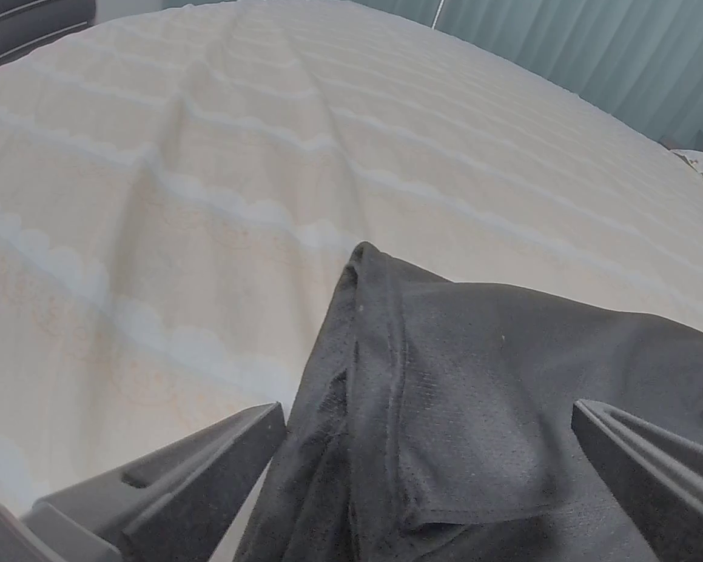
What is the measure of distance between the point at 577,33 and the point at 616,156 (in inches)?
41.64

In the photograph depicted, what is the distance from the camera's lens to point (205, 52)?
11.41 inches

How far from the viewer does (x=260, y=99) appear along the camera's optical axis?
0.781 ft

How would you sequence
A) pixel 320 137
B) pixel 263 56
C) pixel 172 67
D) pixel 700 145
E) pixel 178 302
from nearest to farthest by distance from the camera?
pixel 178 302 → pixel 320 137 → pixel 172 67 → pixel 263 56 → pixel 700 145

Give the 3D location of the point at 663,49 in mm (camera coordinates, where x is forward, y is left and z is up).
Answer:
(725, -1335, 1048)

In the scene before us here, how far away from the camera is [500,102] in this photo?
1.329 ft

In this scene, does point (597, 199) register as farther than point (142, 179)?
Yes

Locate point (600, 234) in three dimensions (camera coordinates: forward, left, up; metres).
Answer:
(0.221, -0.219, 0.039)

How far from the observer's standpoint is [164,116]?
0.647 feet

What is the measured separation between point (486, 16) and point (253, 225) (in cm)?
151.5

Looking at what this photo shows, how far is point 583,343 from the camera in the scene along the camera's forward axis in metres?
0.130

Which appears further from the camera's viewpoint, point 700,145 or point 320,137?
point 700,145

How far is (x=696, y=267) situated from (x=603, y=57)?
4.503 ft

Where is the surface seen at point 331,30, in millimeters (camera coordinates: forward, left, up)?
(481, 59, 452)

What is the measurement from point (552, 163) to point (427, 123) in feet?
0.524

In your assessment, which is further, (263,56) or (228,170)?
(263,56)

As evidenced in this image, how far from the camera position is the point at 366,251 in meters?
0.141

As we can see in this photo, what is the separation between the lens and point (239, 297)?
0.429 feet

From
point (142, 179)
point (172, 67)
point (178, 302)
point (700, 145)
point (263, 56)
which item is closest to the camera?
point (178, 302)

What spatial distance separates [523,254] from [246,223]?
166mm

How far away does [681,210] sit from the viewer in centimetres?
35.1

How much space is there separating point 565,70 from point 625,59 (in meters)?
0.306

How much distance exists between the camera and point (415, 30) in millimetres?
745
